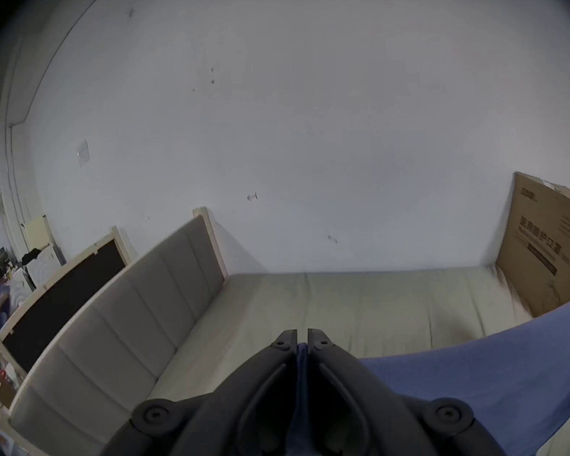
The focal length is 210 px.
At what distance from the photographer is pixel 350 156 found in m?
0.74

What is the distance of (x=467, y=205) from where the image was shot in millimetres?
668

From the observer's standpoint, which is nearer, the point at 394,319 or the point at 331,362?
the point at 331,362

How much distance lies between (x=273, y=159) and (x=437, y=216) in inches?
29.09

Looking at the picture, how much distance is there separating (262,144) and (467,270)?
1.10 meters

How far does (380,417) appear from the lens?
37 mm

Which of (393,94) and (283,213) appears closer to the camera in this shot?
(393,94)

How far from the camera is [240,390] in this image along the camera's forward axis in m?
0.06

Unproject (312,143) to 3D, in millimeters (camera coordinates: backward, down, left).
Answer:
(-753, -328, -100)

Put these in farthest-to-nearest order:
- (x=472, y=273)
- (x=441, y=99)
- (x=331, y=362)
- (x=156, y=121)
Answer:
1. (x=156, y=121)
2. (x=472, y=273)
3. (x=441, y=99)
4. (x=331, y=362)

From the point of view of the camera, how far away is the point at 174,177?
0.94 metres

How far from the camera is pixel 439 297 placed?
0.63 metres

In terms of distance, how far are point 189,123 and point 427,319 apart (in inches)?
49.53

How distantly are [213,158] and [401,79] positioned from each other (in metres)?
0.83

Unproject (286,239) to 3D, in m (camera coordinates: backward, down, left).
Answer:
(-0.938, 0.054, -0.006)

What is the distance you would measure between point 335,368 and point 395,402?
29 millimetres

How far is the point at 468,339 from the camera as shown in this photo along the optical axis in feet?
1.40

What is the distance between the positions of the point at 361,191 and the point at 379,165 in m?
0.13

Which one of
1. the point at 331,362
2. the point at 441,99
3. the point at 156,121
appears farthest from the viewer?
the point at 156,121

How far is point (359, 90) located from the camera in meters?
0.63

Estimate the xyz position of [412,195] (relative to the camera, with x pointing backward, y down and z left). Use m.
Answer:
(-0.729, -0.142, -0.514)

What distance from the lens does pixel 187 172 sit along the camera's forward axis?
91.7 cm

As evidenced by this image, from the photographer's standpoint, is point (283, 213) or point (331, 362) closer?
point (331, 362)
